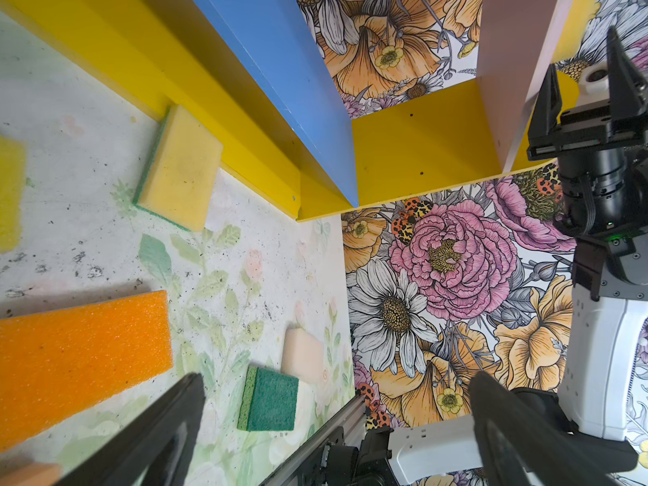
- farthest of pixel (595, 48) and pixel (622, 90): Pixel (595, 48)
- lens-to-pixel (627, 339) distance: 12.2 in
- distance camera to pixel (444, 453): 16.0 in
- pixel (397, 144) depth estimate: 21.2 in
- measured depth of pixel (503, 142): 16.0 in
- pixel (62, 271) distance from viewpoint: 8.7 in
